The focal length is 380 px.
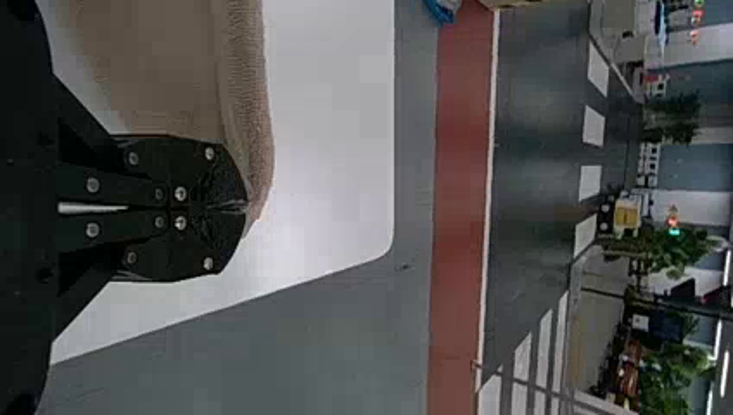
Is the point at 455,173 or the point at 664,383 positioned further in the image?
the point at 664,383

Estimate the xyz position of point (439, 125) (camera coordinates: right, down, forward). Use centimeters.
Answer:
(42.3, -50.3, 234.2)

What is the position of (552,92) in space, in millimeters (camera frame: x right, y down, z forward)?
(2050, -1291, 4246)

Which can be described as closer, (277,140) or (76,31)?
(76,31)

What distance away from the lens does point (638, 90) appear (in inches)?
425.11

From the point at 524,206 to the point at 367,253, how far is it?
3.587 meters

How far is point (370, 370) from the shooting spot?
6.582 ft

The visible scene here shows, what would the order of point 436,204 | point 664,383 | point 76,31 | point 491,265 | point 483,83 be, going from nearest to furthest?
point 76,31 < point 436,204 < point 483,83 < point 491,265 < point 664,383

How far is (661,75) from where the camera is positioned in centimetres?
1161.7

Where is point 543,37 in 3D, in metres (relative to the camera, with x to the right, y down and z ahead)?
(1.766, -1.738, 3.836)

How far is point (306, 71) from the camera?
0.486 meters

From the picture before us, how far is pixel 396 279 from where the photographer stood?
6.939 ft

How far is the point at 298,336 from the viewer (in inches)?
62.03

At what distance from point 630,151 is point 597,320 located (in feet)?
19.068

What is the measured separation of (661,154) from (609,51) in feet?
27.631

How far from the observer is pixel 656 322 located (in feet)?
38.144

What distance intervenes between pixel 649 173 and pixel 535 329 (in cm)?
1161.4

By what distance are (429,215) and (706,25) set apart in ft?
42.627

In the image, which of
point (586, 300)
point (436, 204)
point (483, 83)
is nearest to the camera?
point (436, 204)

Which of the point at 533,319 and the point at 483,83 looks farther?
the point at 533,319

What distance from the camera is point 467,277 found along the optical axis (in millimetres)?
2892

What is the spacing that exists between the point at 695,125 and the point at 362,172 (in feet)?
49.997

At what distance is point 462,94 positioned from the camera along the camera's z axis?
100.19 inches
